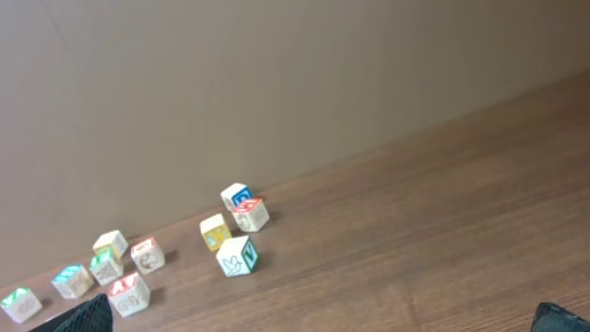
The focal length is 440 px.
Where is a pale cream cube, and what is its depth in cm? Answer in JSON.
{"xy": [113, 242], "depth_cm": 59.5}
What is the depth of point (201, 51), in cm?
55.9
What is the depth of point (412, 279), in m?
0.369
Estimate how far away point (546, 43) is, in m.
0.602
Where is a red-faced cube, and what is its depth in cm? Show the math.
Pixel: (249, 212)
Edge pixels: (237, 223), (265, 207)
Apparent size = sqrt((265 - 237)^2 + (223 - 207)^2) = 32 px
Physical size: about 3.9 cm
Distance from the camera = focal length * physical size / apparent size = 440 * 3.9 / 32 = 53.6 cm
